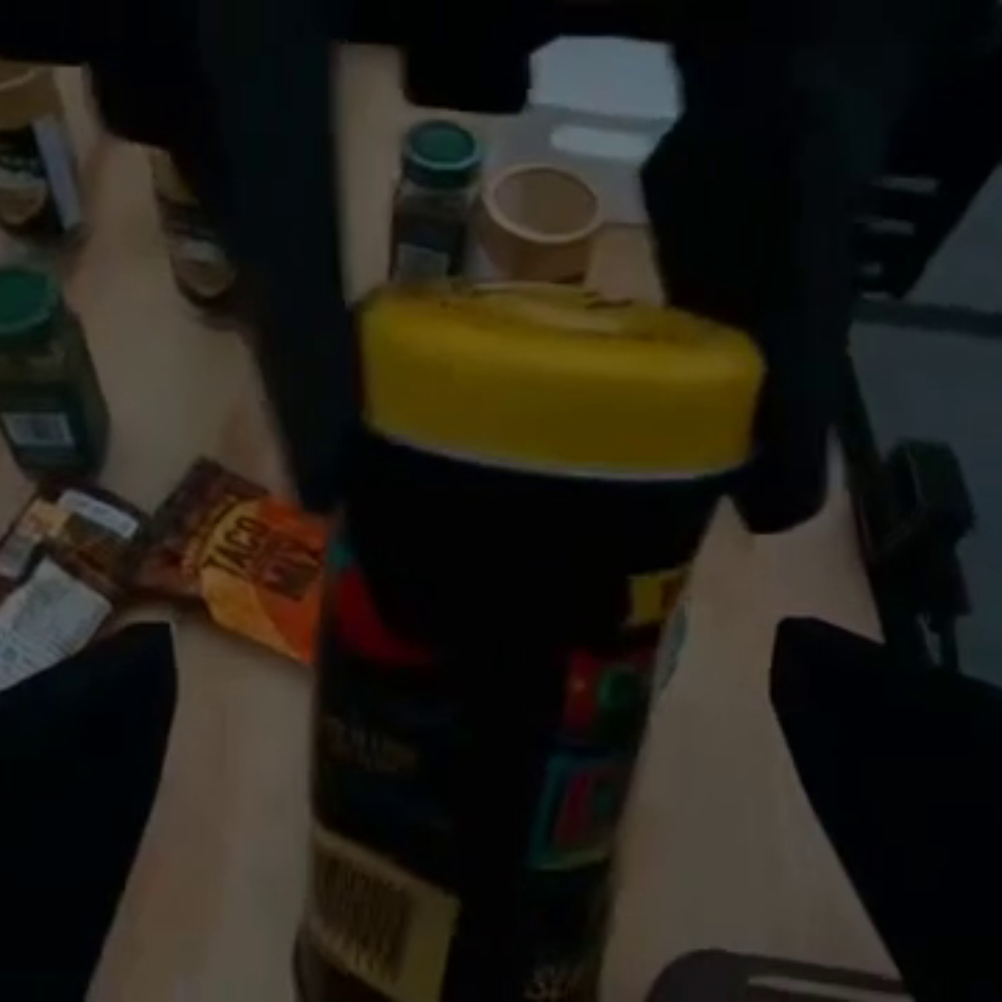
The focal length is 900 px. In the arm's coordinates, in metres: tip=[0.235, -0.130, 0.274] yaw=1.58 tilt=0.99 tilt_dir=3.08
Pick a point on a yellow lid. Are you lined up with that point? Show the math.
Yellow lid: pixel (544, 377)
Going straight down, the gripper lands at: (482, 666)
Gap right in the picture ~ 0.000 m
Gap up in the picture ~ 0.013 m
Picture right, in the arm's axes = (cos(yaw), sin(yaw)) = (cos(1.58), sin(1.58)) = (-0.009, 1.000)
Picture up, in the arm's axes = (-sin(yaw), cos(yaw)) = (-1.000, -0.009)
Move = gap right * picture right + gap up * picture up = 0.000 * (-0.009, 1.000) + 0.013 * (-1.000, -0.009) = (-0.013, 0.000) m
Goal = tip + move = (0.235, -0.130) + (-0.013, 0.000) = (0.222, -0.130) m
Distance to move = sqrt((-0.013)**2 + 0.000**2) = 0.013 m
Lined up (within 0.02 m)? 0.013 < 0.02, so yes
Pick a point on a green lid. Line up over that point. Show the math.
Green lid: pixel (12, 301)
Going straight down, the gripper lands at: (482, 666)
Gap right in the picture ~ -0.160 m
Gap up in the picture ~ 0.249 m
Picture right, in the arm's axes = (cos(yaw), sin(yaw)) = (cos(1.58), sin(1.58)) = (-0.009, 1.000)
Picture up, in the arm's axes = (-sin(yaw), cos(yaw)) = (-1.000, -0.009)
Move = gap right * picture right + gap up * picture up = -0.160 * (-0.009, 1.000) + 0.249 * (-1.000, -0.009) = (-0.248, -0.162) m
Goal = tip + move = (0.235, -0.130) + (-0.248, -0.162) = (-0.013, -0.292) m
Distance to move = sqrt((-0.248)**2 + (-0.162)**2) = 0.296 m
Lined up to begin with (within 0.02 m)? 0.296 >= 0.02, so no
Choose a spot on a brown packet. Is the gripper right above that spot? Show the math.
Brown packet: pixel (23, 613)
Going straight down, the gripper lands at: (482, 666)
Gap right in the picture ~ -0.154 m
Gap up in the picture ~ 0.153 m
Picture right, in the arm's axes = (cos(yaw), sin(yaw)) = (cos(1.58), sin(1.58)) = (-0.009, 1.000)
Picture up, in the arm's axes = (-sin(yaw), cos(yaw)) = (-1.000, -0.009)
Move = gap right * picture right + gap up * picture up = -0.154 * (-0.009, 1.000) + 0.153 * (-1.000, -0.009) = (-0.152, -0.155) m
Goal = tip + move = (0.235, -0.130) + (-0.152, -0.155) = (0.083, -0.285) m
Distance to move = sqrt((-0.152)**2 + (-0.155)**2) = 0.217 m
Lined up (within 0.02 m)? 0.217 >= 0.02, so no
